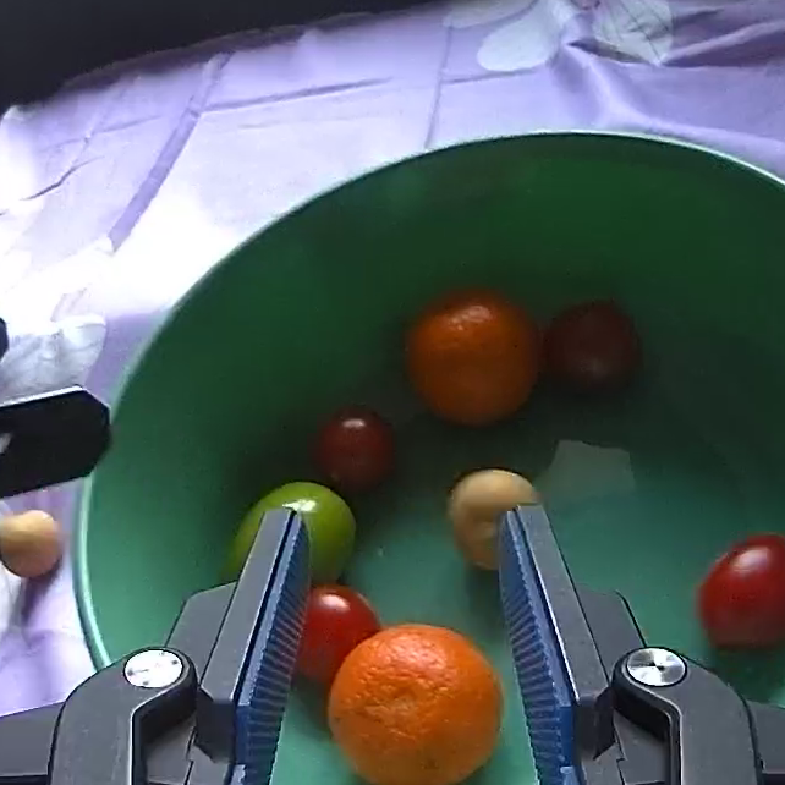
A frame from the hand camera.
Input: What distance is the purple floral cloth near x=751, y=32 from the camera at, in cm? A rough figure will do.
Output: 34 cm
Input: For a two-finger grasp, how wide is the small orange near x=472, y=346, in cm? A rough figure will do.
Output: 4 cm
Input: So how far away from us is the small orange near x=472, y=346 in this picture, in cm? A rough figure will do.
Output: 23 cm
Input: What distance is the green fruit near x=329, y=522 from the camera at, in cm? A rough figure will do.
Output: 21 cm
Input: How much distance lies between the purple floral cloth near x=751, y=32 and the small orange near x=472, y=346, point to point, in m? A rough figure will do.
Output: 0.26 m
